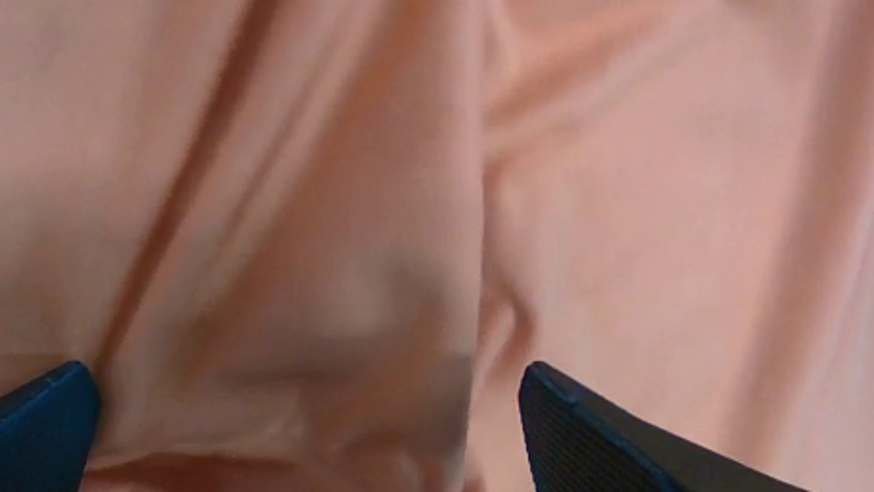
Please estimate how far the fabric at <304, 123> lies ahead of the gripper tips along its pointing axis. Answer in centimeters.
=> Along the gripper's pointing direction, the fabric at <304, 123> lies ahead of the fingertips by 3.9 centimetres.
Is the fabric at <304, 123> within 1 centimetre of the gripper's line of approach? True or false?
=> False
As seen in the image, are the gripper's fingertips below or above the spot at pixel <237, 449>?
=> The gripper's fingertips appear above the spot at pixel <237, 449> in the image.
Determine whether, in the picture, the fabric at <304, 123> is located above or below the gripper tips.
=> The fabric at <304, 123> appears above the gripper tips in the picture.
